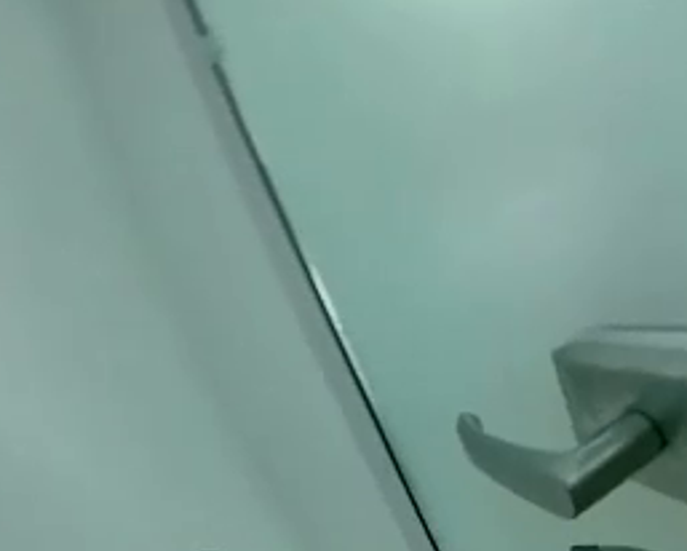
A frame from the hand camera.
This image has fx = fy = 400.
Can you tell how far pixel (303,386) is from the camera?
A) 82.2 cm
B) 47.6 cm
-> A
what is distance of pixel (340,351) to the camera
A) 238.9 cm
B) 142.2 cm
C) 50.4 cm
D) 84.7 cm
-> D
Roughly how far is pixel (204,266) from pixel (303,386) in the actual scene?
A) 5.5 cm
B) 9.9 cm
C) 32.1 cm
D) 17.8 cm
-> C
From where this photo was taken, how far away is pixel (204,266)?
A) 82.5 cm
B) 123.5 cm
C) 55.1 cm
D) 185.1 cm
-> A
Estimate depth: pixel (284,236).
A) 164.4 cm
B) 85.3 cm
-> B
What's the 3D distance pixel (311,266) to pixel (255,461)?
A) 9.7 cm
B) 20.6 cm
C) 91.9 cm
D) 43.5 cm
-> D
